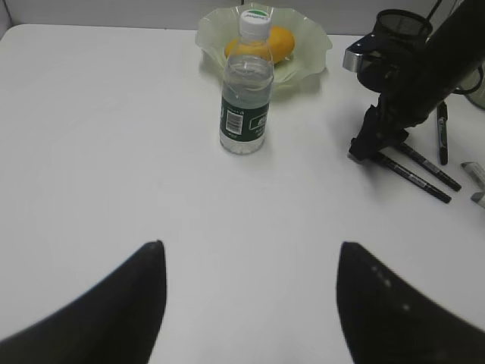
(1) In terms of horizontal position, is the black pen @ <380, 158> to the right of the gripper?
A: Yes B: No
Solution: A
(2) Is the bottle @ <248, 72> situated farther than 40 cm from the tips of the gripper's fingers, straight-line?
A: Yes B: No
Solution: B
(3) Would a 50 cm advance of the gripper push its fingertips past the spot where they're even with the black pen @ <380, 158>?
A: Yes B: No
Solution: A
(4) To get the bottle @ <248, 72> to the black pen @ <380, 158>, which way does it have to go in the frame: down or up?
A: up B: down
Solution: B
